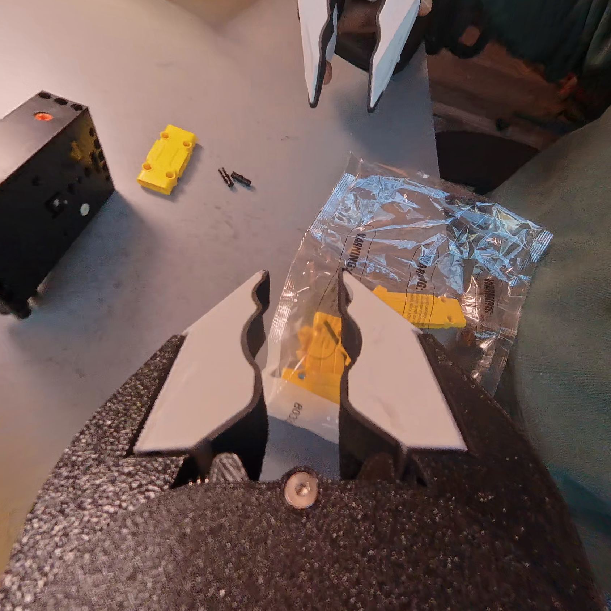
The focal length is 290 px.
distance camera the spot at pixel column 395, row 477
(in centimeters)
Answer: Around 6.2 cm.
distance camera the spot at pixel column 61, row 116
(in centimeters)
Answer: Around 15.5 cm.
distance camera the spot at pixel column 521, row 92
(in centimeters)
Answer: Around 170.9 cm.
